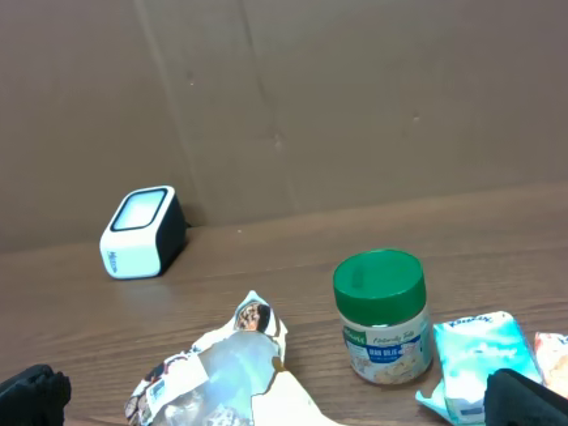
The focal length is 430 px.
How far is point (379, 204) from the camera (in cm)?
62.0
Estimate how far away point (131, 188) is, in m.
0.709
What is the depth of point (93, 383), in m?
0.404
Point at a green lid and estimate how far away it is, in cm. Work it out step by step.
Location: (379, 278)
Opposite edges: (334, 292), (425, 283)
Size in pixels = sqrt((425 - 334)^2 + (292 - 283)^2) = 91 px
True size: about 6.3 cm
Depth = focal length * true size / size in pixels = 430 * 6.3 / 91 = 29.8 cm
